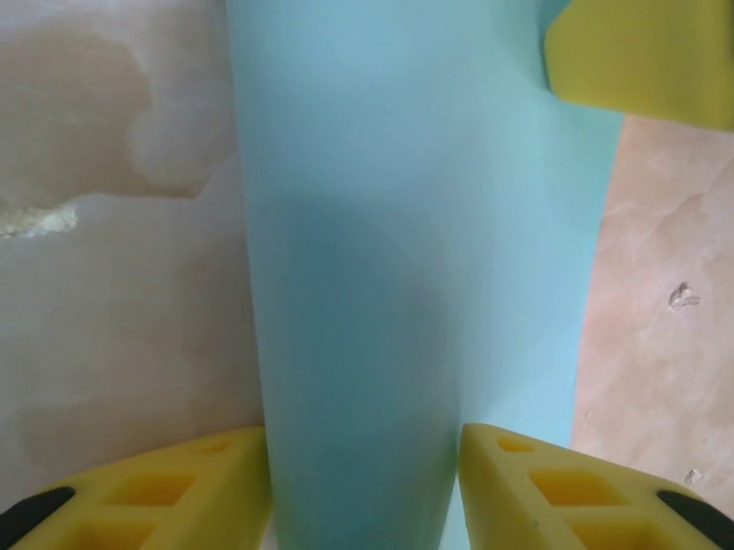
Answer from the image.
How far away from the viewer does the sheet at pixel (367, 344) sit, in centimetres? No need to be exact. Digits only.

9

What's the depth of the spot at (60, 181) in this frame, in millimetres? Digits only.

67

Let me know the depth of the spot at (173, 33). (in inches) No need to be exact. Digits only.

3

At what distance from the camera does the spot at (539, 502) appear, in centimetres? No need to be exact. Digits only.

6

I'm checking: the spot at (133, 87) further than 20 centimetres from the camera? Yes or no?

no

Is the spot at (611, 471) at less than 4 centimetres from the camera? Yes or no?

no

